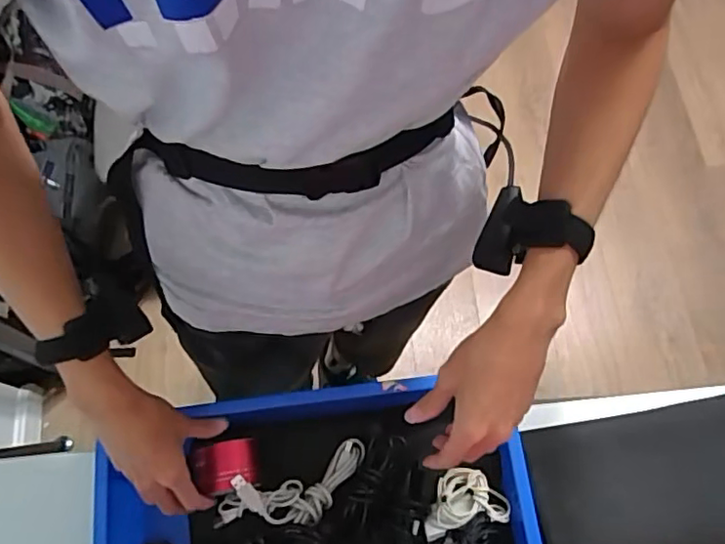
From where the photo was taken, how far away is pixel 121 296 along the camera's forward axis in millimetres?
534

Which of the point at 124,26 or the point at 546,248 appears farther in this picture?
the point at 546,248

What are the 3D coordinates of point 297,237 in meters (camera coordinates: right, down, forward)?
(-0.052, -0.027, 0.470)

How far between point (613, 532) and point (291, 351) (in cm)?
39.7

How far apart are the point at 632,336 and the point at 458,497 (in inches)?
40.88

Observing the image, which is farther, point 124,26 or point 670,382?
point 670,382

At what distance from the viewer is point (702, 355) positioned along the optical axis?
59.16 inches

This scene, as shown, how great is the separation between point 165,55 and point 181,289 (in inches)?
12.84

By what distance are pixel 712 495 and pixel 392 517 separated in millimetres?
349

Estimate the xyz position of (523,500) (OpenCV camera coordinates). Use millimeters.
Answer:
(162, 230, 589)

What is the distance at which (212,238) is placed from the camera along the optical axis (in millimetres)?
493

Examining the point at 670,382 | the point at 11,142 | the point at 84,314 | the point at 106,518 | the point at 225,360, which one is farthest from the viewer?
the point at 670,382

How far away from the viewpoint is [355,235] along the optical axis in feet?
1.597

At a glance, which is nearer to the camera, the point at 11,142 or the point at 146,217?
the point at 11,142

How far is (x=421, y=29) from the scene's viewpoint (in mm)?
289

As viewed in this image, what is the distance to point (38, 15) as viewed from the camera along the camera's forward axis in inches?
13.24

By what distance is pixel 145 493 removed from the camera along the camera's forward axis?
55.0 cm

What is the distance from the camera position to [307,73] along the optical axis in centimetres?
32.4

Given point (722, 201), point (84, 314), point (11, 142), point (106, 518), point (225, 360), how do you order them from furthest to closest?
point (722, 201) → point (225, 360) → point (106, 518) → point (84, 314) → point (11, 142)

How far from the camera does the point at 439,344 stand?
1499 millimetres

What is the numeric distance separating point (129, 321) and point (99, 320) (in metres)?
0.034

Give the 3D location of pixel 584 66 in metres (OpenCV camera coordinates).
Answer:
(0.164, -0.151, 0.438)

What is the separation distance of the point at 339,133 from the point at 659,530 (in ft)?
1.800
